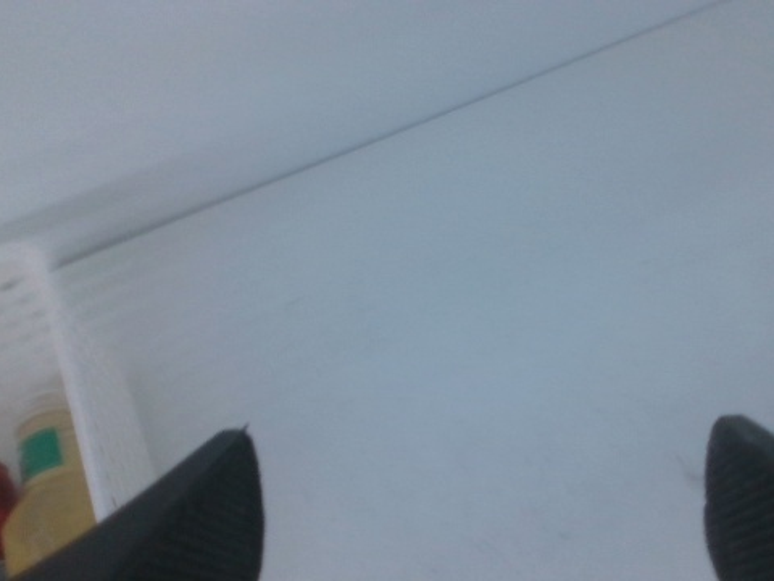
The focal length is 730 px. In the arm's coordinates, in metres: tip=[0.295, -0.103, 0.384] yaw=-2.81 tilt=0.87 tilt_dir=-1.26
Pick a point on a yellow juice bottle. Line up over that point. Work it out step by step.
Yellow juice bottle: at (49, 483)
Where the gripper would land: below the picture
Error right in the picture ≈ -0.247 m
Error up in the picture ≈ 0.088 m
Picture right, in the arm's axes = (cos(yaw), sin(yaw)) = (cos(-2.81), sin(-2.81)) = (-0.946, -0.326)
Picture up, in the arm's axes = (-sin(yaw), cos(yaw)) = (0.326, -0.946)
Move = error right · picture right + error up · picture up = -0.247 · (-0.946, -0.326) + 0.088 · (0.326, -0.946) = (0.262, -0.003) m
Goal = tip + move = (0.295, -0.103) + (0.262, -0.003) = (0.557, -0.106) m
Length of the move = √(0.262² + (-0.003)²) = 0.262 m
Already lined up (within 0.02 m)? 0.262 ≥ 0.02, so no
